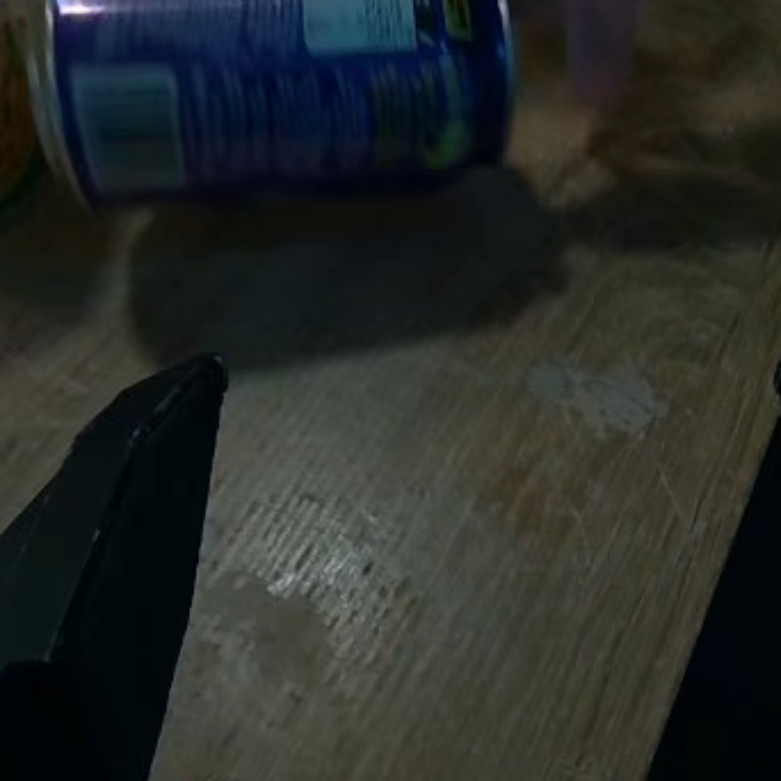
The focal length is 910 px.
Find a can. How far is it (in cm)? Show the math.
Pixel: (263, 71)
Edges: (35, 84), (512, 59)
Size in the image = sqrt((512 - 35)**2 + (84 - 59)**2) = 478 px
Real size ~ 11.7 cm
Depth = focal length * real size / size in the image = 910 * 11.7 / 478 = 22.3 cm
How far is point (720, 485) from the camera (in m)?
0.221
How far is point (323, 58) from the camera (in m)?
0.223
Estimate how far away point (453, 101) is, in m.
0.229
